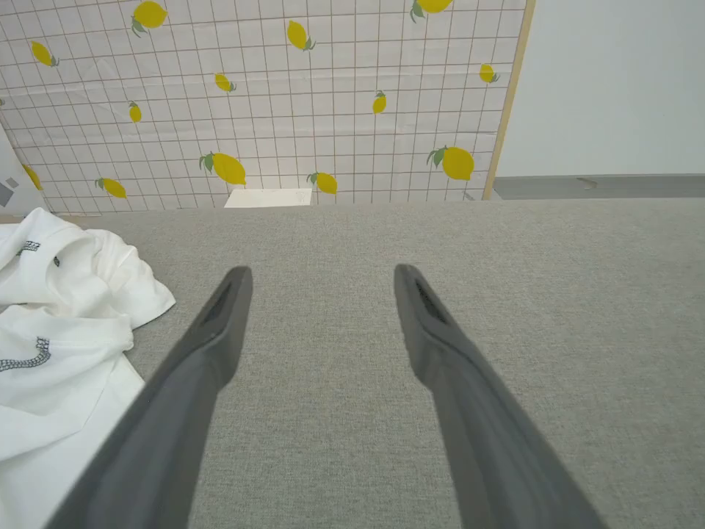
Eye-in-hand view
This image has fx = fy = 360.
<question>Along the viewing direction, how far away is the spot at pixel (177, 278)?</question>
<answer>32.6 centimeters</answer>
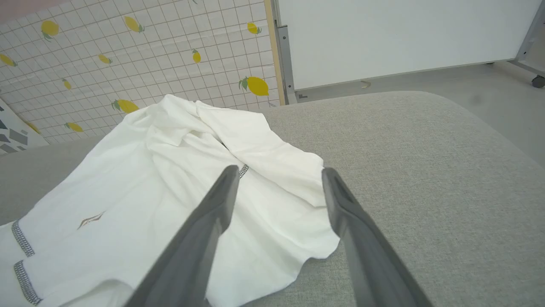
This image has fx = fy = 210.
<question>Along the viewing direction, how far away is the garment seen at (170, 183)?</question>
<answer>25.3 centimeters</answer>
